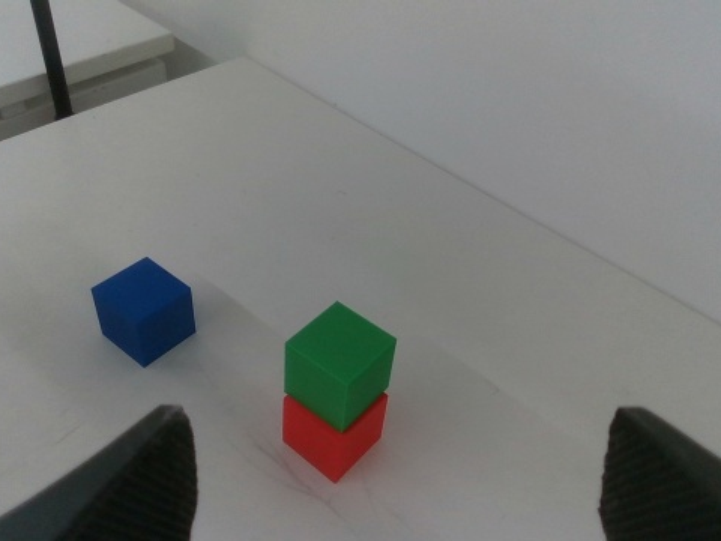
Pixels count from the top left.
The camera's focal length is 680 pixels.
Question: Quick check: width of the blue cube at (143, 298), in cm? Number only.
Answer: 7

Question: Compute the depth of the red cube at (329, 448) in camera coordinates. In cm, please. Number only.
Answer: 45

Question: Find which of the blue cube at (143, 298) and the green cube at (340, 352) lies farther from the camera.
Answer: blue cube

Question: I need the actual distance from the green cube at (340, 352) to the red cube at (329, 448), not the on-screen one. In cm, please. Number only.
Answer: 8

